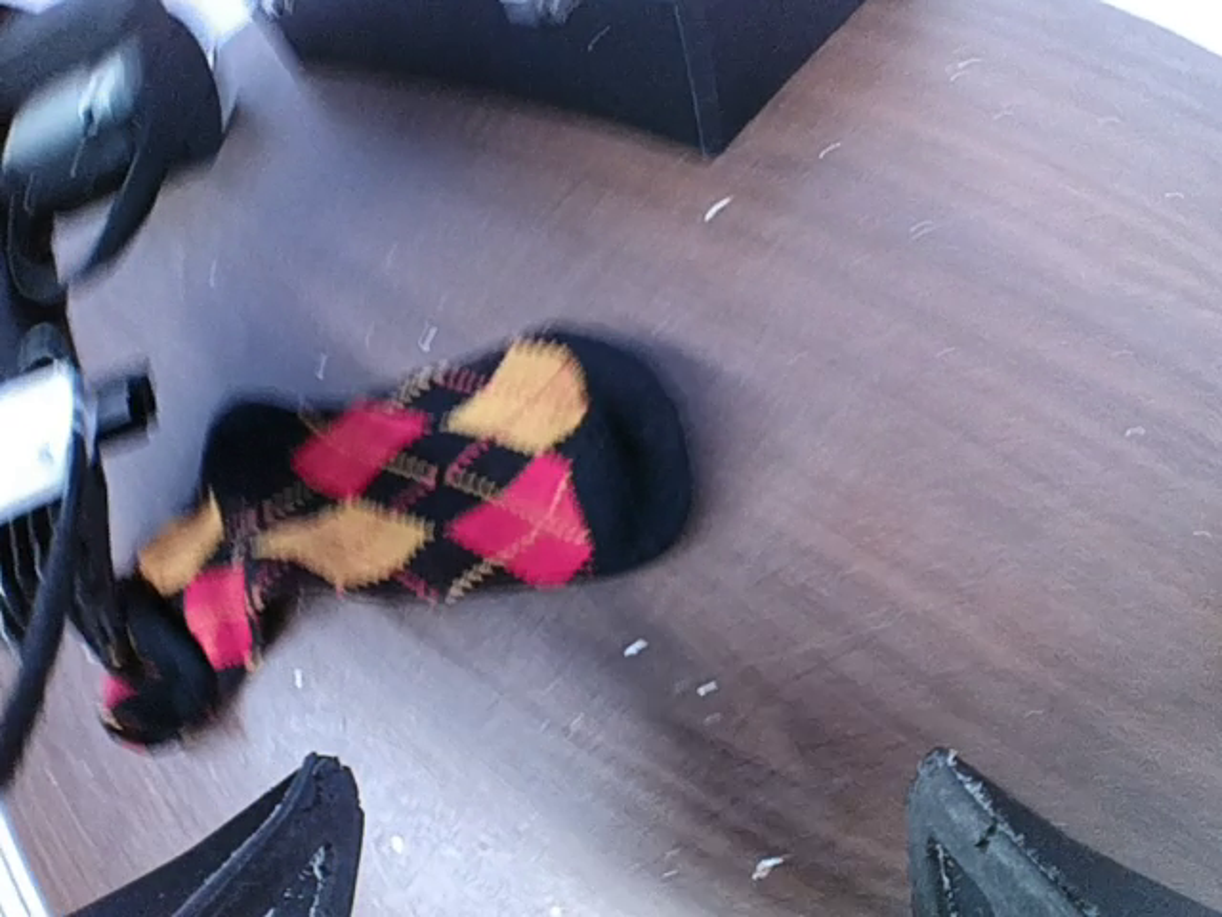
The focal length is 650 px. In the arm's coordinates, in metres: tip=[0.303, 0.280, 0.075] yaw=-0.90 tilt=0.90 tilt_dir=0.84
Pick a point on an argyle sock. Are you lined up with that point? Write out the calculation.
Argyle sock: pixel (520, 467)
Going straight down, the gripper lands at: (684, 784)
Gap right in the picture ≈ -0.041 m
Gap up in the picture ≈ 0.088 m
Picture right, in the arm's axes = (cos(yaw), sin(yaw)) = (cos(-0.90), sin(-0.90)) = (0.622, -0.783)
Picture up, in the arm's axes = (-sin(yaw), cos(yaw)) = (0.783, 0.622)
Move = gap right · picture right + gap up · picture up = -0.041 · (0.622, -0.783) + 0.088 · (0.783, 0.622) = (0.043, 0.087) m
Goal = tip + move = (0.303, 0.280) + (0.043, 0.087) = (0.346, 0.367) m
Distance to move = √(0.043² + 0.087²) = 0.097 m
Lined up (within 0.02 m)? 0.097 ≥ 0.02, so no
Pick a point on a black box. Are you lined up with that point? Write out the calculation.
Black box: pixel (684, 71)
Going straight down, the gripper lands at: (684, 784)
Gap right in the picture ≈ 0.021 m
Gap up in the picture ≈ 0.213 m
Picture right, in the arm's axes = (cos(yaw), sin(yaw)) = (cos(-0.90), sin(-0.90)) = (0.622, -0.783)
Picture up, in the arm's axes = (-sin(yaw), cos(yaw)) = (0.783, 0.622)
Move = gap right · picture right + gap up · picture up = 0.021 · (0.622, -0.783) + 0.213 · (0.783, 0.622) = (0.180, 0.116) m
Goal = tip + move = (0.303, 0.280) + (0.180, 0.116) = (0.483, 0.396) m
Distance to move = √(0.180² + 0.116²) = 0.214 m
Lined up (within 0.02 m)? 0.214 ≥ 0.02, so no
